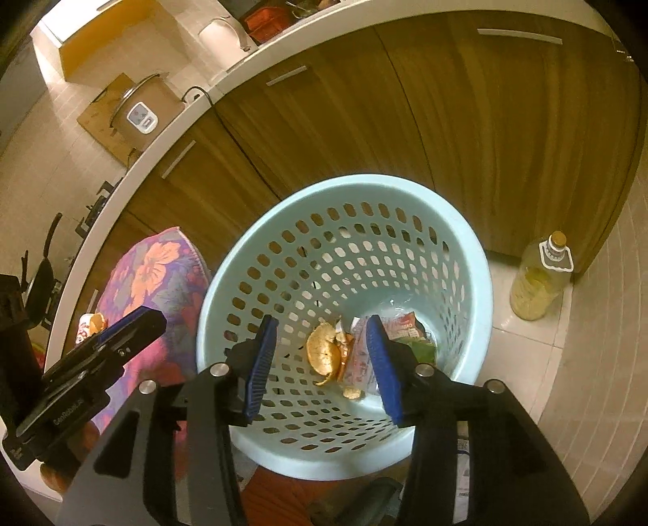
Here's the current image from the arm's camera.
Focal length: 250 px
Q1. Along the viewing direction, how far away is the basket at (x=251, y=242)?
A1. Around 28.3 centimetres.

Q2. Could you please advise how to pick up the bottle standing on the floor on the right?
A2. Grip it firmly around the body and keep it upright, as it has liquid inside.

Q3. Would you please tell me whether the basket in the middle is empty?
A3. No, it isn't.

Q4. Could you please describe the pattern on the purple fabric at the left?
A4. It has a colourful floral print that includes an orange flower.

